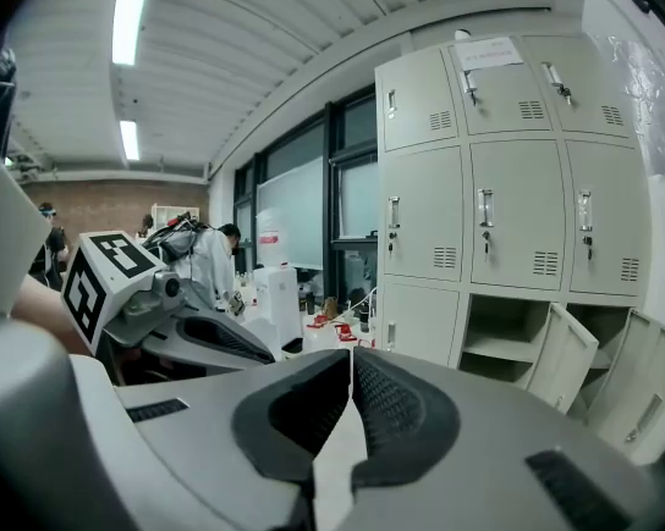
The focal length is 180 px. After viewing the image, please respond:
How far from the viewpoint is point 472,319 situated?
2.362 ft

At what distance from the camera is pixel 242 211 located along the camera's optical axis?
3365mm

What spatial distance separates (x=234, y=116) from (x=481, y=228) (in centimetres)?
338.8

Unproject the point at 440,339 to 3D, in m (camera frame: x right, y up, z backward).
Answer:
(0.359, -0.256, -0.541)

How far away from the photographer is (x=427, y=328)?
57.2 centimetres

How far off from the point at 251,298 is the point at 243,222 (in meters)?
1.96

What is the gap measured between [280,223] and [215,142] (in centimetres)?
286.4

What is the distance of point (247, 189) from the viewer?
332.0 cm

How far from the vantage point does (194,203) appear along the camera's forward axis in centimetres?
367.6

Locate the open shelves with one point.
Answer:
(506, 339)

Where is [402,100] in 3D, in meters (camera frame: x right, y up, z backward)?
(0.253, 0.625, -0.521)

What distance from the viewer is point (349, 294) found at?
6.395ft

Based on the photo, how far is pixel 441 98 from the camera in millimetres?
427

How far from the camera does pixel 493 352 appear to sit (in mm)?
474

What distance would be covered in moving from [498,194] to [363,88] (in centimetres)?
186.5

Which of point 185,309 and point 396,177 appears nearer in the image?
point 185,309

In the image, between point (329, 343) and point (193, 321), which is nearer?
point (193, 321)

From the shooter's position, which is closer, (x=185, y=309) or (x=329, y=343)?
(x=185, y=309)
